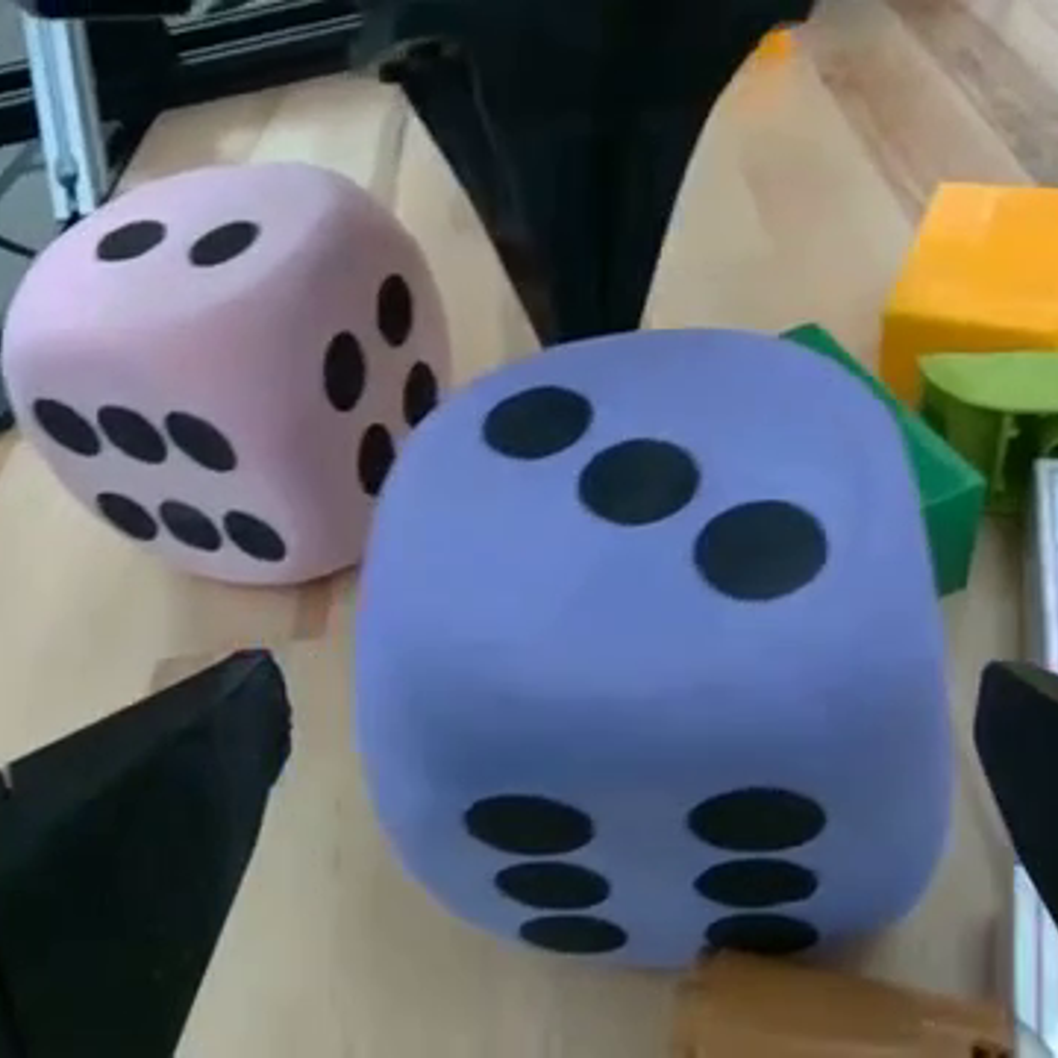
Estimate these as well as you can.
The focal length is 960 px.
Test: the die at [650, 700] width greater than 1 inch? Yes.
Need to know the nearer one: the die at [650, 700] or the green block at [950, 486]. The die.
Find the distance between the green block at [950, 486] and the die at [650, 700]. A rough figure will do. 4 inches.
